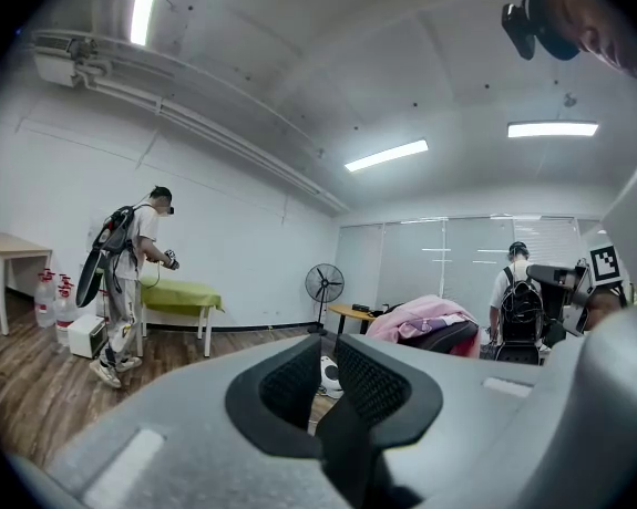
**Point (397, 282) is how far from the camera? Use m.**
The depth is 2.761 m.

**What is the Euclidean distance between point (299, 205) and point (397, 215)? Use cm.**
My estimate is 205.4 cm.

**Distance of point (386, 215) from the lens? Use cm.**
Approximately 325.2 cm.

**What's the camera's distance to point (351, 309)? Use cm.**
It's about 254.1 cm away.

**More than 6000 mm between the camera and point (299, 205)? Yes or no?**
No

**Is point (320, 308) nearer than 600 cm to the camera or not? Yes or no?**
Yes

